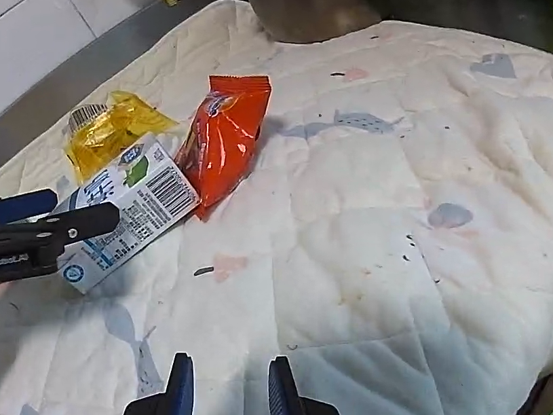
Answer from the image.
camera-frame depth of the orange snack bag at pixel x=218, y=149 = 27.0 cm
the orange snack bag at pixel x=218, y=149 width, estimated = 4.7 cm
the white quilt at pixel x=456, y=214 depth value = 17.8 cm
